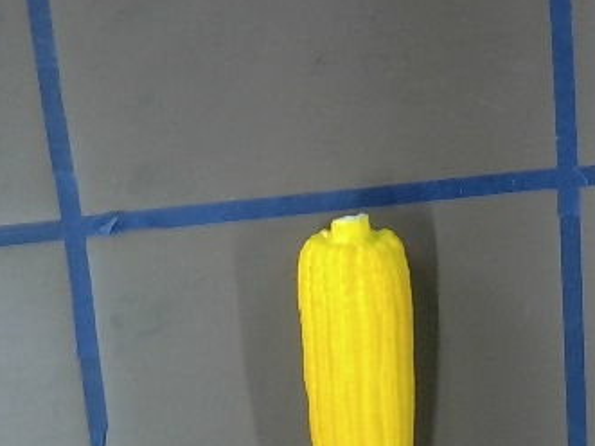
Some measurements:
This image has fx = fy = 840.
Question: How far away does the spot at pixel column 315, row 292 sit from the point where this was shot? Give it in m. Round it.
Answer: 0.37 m

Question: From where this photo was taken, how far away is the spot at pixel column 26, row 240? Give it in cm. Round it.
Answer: 39 cm

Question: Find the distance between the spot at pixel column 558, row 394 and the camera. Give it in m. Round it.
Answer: 0.41 m

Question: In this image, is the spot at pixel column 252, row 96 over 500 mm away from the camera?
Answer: no

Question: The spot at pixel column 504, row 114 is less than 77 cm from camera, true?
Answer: yes

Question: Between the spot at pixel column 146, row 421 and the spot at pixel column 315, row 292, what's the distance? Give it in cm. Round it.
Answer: 11 cm

